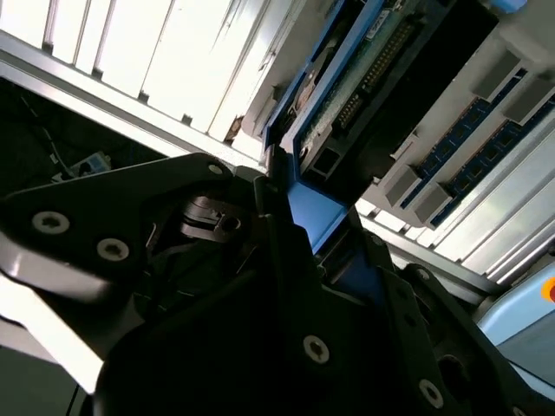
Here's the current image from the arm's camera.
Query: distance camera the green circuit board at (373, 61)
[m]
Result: 0.111
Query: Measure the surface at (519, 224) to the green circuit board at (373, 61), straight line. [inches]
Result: 12.9
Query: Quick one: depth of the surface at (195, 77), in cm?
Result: 28.0
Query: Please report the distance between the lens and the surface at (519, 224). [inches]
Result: 13.7
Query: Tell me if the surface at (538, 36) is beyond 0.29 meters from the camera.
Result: nope
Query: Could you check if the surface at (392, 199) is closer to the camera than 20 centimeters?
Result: nope
